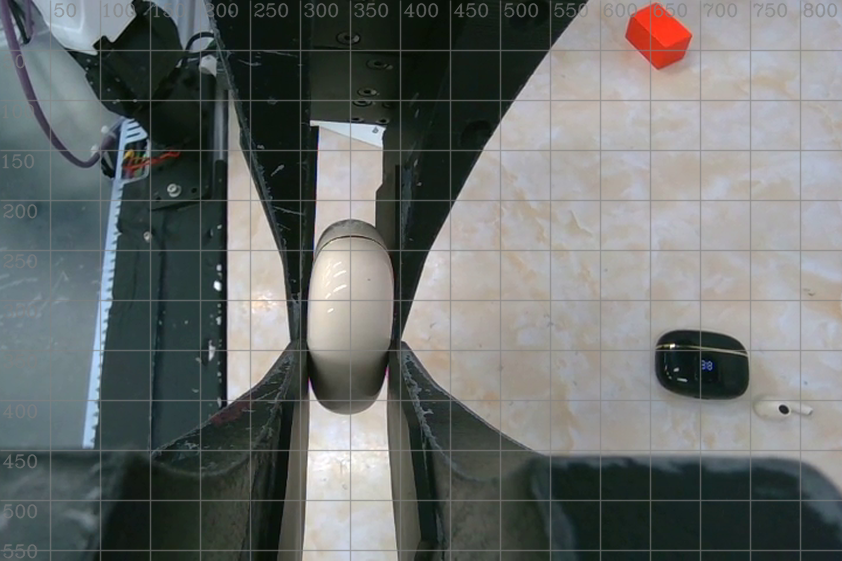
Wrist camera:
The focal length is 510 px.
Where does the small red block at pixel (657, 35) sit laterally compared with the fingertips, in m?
Roughly 0.255m to the right for the small red block at pixel (657, 35).
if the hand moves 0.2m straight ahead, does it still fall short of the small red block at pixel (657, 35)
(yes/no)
Yes.
